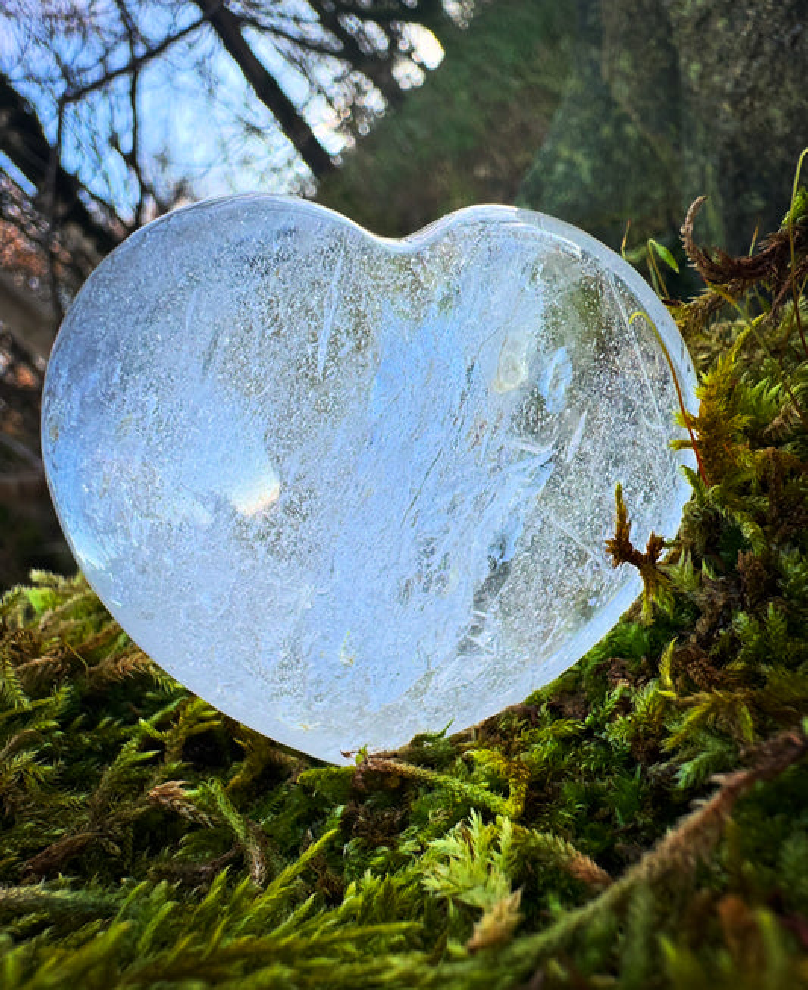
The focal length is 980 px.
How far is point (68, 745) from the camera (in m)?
0.108
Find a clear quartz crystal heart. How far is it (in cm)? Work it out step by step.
Pixel: (361, 460)
Opposite edges: (47, 460), (688, 455)
Size in the image = √((688 − 47)² + (460 − 455)²) = 641 px
Actual size ≈ 6.1 cm
Depth = focal length × actual size ÷ size in the image = 980 × 6.1 ÷ 641 = 9.3 cm
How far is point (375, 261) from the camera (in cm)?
9.4
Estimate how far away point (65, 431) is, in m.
0.095
